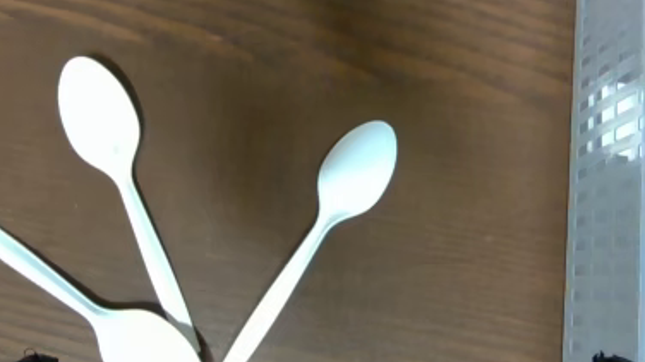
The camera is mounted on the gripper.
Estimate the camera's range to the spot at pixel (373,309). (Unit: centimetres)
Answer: It's 30.4 cm away.
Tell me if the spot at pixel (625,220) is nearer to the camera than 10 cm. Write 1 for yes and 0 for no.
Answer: 0
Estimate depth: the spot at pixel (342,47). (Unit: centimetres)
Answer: Roughly 32.9 cm.
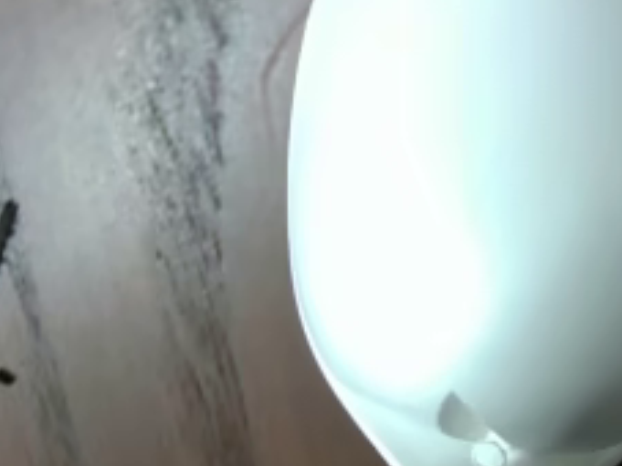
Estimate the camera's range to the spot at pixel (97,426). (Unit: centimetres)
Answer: It's 9.9 cm away.
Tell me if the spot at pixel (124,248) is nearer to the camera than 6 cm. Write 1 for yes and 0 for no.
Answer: 0
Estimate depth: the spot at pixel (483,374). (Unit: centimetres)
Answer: Roughly 7.7 cm.
